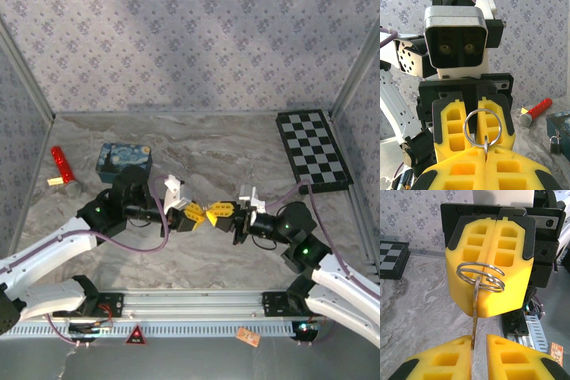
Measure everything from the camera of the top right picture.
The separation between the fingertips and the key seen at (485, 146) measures 12 millimeters.
